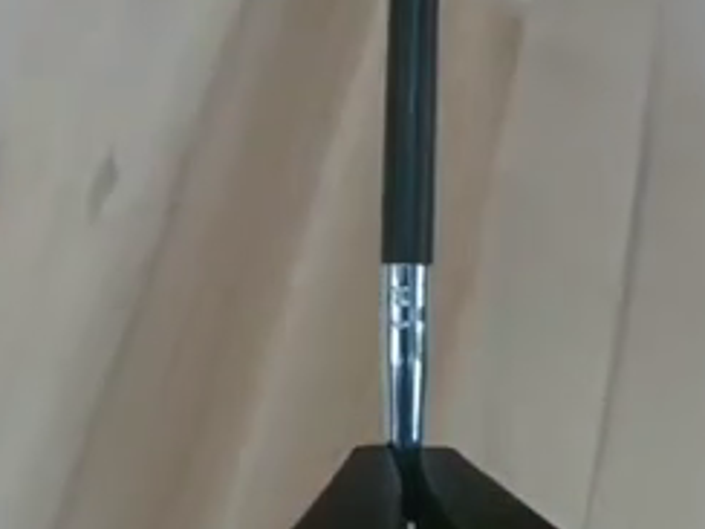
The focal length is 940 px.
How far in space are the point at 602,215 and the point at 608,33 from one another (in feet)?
0.210

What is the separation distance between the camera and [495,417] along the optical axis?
23.3 centimetres

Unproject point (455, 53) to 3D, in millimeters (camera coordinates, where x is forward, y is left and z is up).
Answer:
(273, -29, 60)

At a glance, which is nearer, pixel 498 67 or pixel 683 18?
pixel 498 67

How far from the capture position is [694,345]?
26.1 cm

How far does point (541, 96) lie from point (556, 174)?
0.025 m

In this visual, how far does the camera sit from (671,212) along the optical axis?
276 millimetres

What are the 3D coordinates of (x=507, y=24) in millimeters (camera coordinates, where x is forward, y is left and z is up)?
(283, -46, 70)

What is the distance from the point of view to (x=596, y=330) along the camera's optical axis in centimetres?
25.2

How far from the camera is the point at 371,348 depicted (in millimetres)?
229

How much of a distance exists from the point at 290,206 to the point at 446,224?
1.68 inches

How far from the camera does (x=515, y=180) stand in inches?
10.33

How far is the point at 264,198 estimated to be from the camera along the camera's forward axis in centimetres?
23.6

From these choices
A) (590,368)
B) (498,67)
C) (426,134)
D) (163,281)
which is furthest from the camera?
(498,67)

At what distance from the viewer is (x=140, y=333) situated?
0.212 m

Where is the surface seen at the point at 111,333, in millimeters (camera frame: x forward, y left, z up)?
(210, 54, -16)

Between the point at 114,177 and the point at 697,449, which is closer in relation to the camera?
the point at 114,177

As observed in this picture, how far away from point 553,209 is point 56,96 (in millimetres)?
134

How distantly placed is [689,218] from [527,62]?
0.216 ft

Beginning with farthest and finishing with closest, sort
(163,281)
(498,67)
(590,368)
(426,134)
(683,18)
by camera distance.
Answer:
(683,18)
(498,67)
(590,368)
(163,281)
(426,134)

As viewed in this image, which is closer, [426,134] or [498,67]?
[426,134]

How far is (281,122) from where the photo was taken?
0.245 m

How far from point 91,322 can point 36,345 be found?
1.3 centimetres
